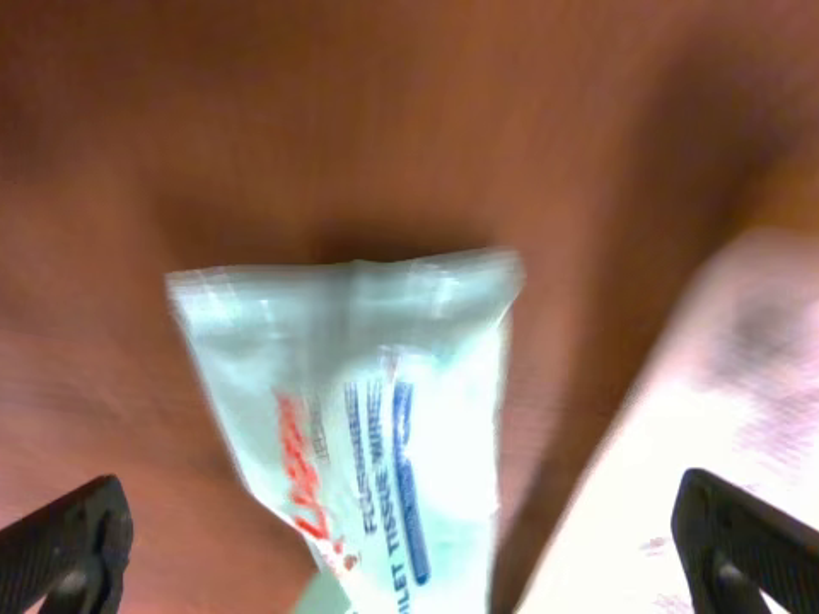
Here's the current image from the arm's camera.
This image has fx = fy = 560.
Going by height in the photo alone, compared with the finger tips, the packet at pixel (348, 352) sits higher.
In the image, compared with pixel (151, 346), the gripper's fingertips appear lower.
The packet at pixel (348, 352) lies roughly 1.4 in from the fingertips.
